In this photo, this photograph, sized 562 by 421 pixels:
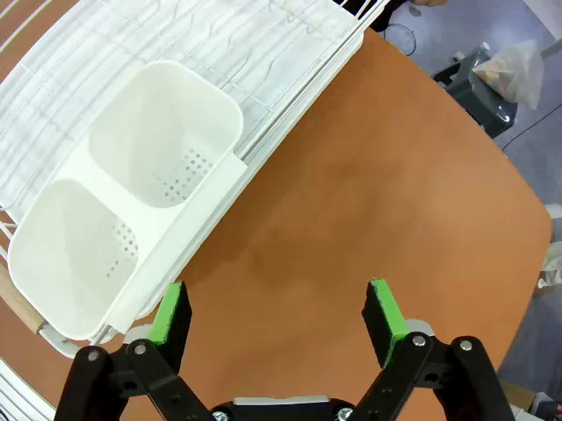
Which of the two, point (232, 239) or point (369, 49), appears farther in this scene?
point (369, 49)

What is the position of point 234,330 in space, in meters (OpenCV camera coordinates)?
(-0.046, 0.109, 0.290)

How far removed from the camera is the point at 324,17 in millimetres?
336

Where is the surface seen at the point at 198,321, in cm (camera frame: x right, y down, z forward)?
(-8.0, 10.0, 28.5)

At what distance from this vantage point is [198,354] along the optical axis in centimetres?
28.2

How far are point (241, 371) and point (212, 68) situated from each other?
0.313 metres

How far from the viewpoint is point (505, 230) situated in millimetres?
355

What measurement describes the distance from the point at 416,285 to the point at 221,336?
0.699 feet

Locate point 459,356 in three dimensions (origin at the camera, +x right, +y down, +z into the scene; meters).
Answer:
(0.063, 0.049, 0.092)

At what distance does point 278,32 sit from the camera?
1.070 ft

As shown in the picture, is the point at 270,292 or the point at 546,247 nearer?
the point at 270,292

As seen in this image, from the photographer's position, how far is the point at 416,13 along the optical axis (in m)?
1.018

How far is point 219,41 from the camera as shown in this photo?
31.6 cm

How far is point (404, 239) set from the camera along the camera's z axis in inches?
12.91

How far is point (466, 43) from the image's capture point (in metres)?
1.052

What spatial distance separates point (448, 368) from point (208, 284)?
236 mm

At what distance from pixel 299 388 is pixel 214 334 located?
0.341ft

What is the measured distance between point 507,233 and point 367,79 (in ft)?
0.912

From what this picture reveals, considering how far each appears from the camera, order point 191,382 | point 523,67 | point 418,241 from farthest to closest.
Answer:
point 523,67 > point 418,241 > point 191,382

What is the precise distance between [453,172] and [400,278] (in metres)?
0.149

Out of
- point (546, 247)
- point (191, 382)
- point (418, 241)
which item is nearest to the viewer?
point (191, 382)

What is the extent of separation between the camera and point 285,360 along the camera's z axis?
293mm
